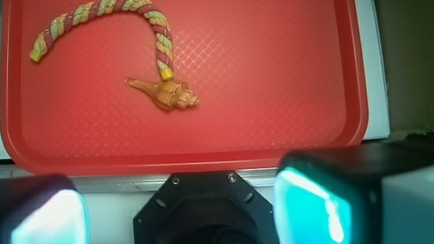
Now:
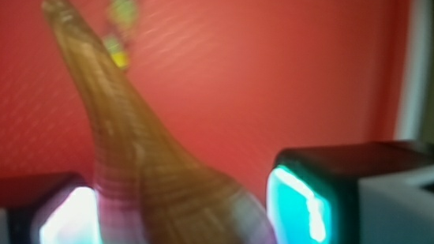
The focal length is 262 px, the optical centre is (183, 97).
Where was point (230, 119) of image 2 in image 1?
[244, 96]
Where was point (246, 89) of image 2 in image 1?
[250, 74]
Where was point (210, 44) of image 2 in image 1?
[220, 52]
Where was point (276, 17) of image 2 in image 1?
[259, 25]
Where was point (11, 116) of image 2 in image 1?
[110, 122]
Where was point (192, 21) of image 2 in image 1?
[206, 40]
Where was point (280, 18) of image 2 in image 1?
[261, 25]
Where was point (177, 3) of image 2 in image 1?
[195, 32]
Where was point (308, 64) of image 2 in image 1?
[288, 49]
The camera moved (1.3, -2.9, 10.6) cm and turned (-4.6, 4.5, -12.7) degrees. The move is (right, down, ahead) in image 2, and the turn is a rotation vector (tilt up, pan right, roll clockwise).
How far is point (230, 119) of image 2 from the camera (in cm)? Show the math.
In image 1: (244, 96)
Lens distortion: small
Without the rotation = (244, 96) rotated by (4.6, -4.5, 12.7) degrees = (224, 86)
Shift in y = 86 - 119 = -33 px
Pixels from centre = 86 - 97 = -11 px
Depth = (focal length × move down - pixels from centre × move ahead) / shift = (262 × (-2.9) - (-11) × 10.6) / (-33) = (-759.8 - (-116.6)) / (-33) = -643.2 / (-33) = 19.5 cm
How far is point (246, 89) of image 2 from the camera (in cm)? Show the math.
In image 1: (250, 74)
Lens distortion: small
Without the rotation = (250, 74) rotated by (4.6, -4.5, 12.7) degrees = (235, 66)
Shift in y = 66 - 89 = -23 px
Pixels from centre = 66 - 97 = -31 px
Depth = (focal length × move down - pixels from centre × move ahead) / shift = (262 × (-2.9) - (-31) × 10.6) / (-23) = (-759.8 - (-328.6)) / (-23) = -431.2 / (-23) = 18.7 cm
